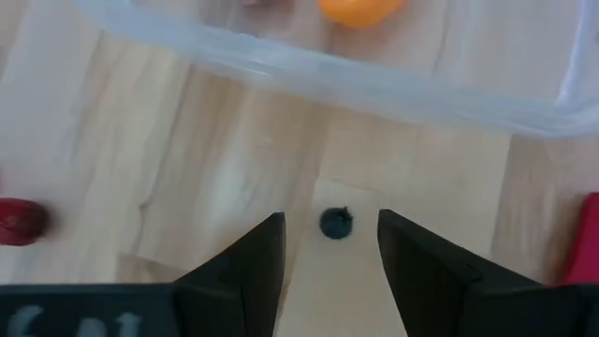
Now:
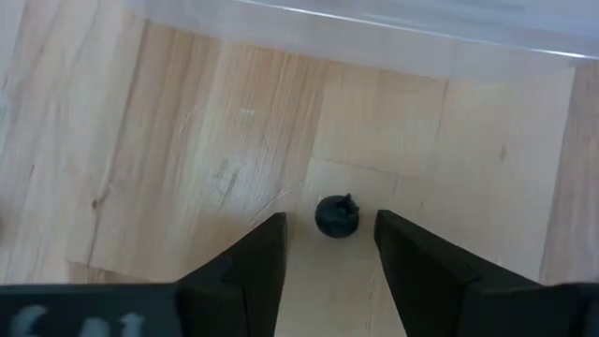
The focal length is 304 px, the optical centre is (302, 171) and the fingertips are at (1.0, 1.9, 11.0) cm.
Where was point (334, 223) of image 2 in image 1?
[333, 228]
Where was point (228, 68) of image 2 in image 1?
[255, 106]
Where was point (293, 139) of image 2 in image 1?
[304, 163]
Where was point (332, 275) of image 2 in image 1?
[332, 268]
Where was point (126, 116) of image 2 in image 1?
[171, 138]
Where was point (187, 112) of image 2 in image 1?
[221, 138]
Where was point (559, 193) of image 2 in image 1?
[501, 213]
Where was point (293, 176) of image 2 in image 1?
[303, 191]
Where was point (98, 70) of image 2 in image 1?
[150, 102]
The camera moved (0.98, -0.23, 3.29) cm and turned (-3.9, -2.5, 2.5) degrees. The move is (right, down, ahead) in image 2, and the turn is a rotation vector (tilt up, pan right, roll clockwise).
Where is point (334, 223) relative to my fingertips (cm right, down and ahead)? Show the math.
Match in image 1: (333, 228)
Lens distortion: small
With the camera's turn undone = (333, 228) rotated by (3.9, 2.5, -2.5) degrees = (348, 205)
Disparity in y = 205 - 223 = -18 px
Pixels from centre = 205 - 171 = 34 px
Depth = (focal length * move down - pixels from centre * move ahead) / disparity = (304 * (-0.23) - 34 * 3.29) / (-18) = (-69.92 - 111.86) / (-18) = -181.78 / (-18) = 10.1 cm
Right of the camera = (x - centre x) * depth / focal length = (334 - 302) * 10.1 / 304 = 1.1 cm
Down from the camera = (y - centre y) * depth / focal length = (223 - 171) * 10.1 / 304 = 1.7 cm
Offset = (right, down, depth) - fingertips = (1.1, 1.7, 10.1) - (1.0, 1.9, 11.0) = (0.1, -0.2, -0.9) cm
Is that point where the fingertips would close? yes
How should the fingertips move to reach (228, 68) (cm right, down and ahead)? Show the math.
Match in image 1: (255, 106)
Lens distortion: small
With the camera's turn undone = (255, 106) rotated by (3.9, 2.5, -2.5) degrees = (265, 86)
Disparity in x = 265 - 228 = 37 px
Pixels from centre = 265 - 302 = -37 px
Depth = (focal length * move right - pixels from centre * move ahead) / disparity = (304 * 0.98 - (-37) * 3.29) / 37 = (297.92 - (-121.73)) / 37 = 419.65 / 37 = 11.3 cm
Right of the camera = (x - centre x) * depth / focal length = (228 - 302) * 11.3 / 304 = -2.8 cm
Down from the camera = (y - centre y) * depth / focal length = (68 - 171) * 11.3 / 304 = -3.8 cm
Offset = (right, down, depth) - fingertips = (-2.8, -3.8, 11.3) - (1.0, 1.9, 11.0) = (-3.8, -5.7, 0.3) cm
Is that point where the fingertips would close? no
